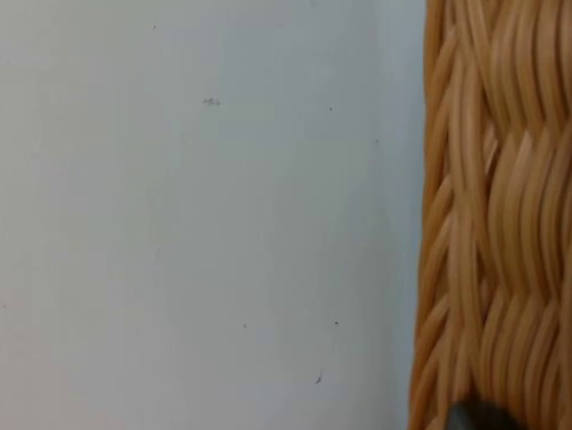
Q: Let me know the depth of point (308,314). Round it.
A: about 0.28 meters
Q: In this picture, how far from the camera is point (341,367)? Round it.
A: about 0.29 meters
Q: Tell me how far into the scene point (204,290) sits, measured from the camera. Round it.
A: about 0.25 meters
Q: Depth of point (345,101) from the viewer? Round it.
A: about 0.29 meters
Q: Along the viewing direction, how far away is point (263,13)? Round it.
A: about 0.27 meters
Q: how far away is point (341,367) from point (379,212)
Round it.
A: about 0.07 meters
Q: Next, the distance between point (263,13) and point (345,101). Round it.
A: about 0.05 meters
